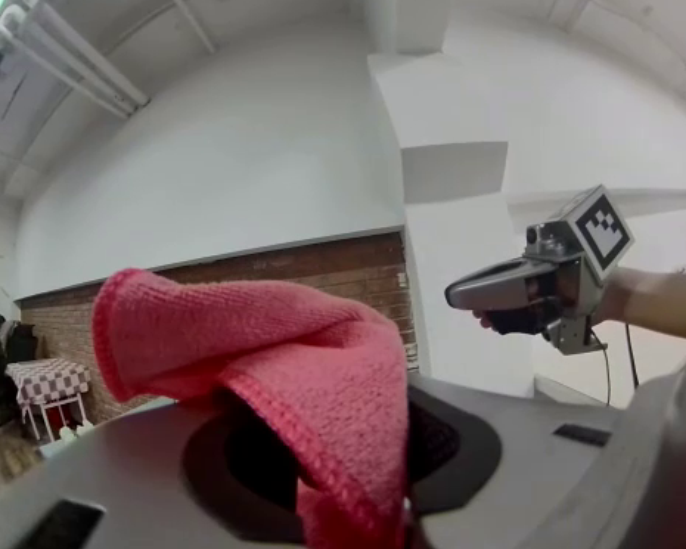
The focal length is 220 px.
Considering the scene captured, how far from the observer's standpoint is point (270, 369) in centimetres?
6.8

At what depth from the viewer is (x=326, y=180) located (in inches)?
33.67

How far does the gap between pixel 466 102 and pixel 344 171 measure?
0.535 meters

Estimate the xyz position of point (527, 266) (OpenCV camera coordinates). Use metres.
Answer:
(0.180, -0.006, 0.184)

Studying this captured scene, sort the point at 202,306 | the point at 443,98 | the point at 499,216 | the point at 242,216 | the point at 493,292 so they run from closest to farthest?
the point at 202,306, the point at 493,292, the point at 443,98, the point at 499,216, the point at 242,216

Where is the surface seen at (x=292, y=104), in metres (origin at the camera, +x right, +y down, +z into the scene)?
(-0.236, -0.834, 0.900)

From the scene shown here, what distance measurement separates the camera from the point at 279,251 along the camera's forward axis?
98.2 centimetres

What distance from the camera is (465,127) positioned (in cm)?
60.4

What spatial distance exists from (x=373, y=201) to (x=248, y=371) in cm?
84.7

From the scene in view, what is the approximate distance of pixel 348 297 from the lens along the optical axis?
94.4 centimetres

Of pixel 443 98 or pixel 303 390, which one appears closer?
pixel 303 390

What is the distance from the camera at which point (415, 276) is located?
0.804 meters

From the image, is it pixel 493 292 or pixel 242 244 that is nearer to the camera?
pixel 493 292

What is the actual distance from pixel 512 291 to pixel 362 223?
27.38 inches

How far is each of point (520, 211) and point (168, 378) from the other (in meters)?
1.237

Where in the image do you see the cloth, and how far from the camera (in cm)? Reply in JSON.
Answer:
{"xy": [288, 387], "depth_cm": 6.2}

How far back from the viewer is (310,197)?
0.854 m

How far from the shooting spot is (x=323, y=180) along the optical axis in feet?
2.808
